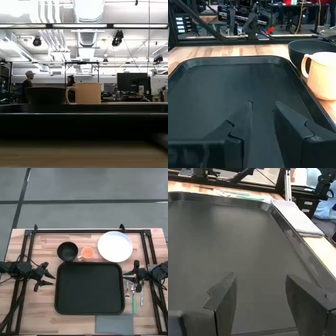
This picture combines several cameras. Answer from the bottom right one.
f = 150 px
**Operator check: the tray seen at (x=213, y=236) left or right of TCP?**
left

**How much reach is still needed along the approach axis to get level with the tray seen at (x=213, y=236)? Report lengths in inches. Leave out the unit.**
7.7

